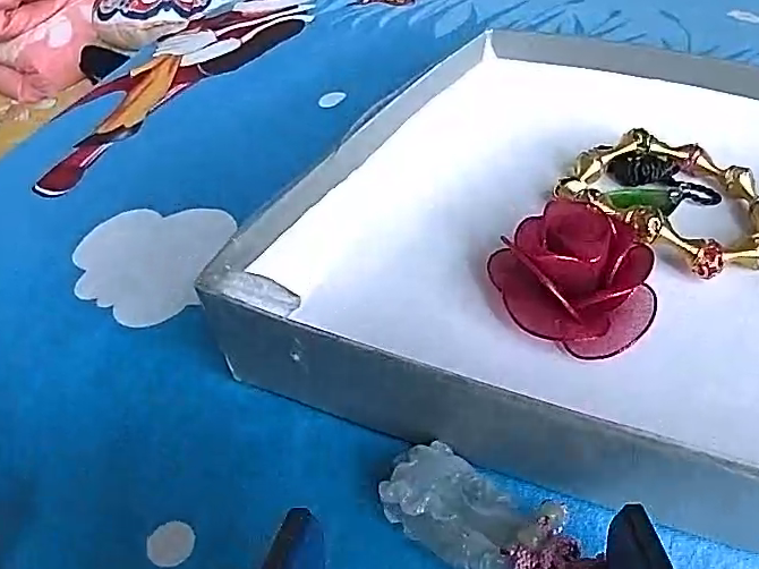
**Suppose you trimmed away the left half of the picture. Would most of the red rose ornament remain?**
yes

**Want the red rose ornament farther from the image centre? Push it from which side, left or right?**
left

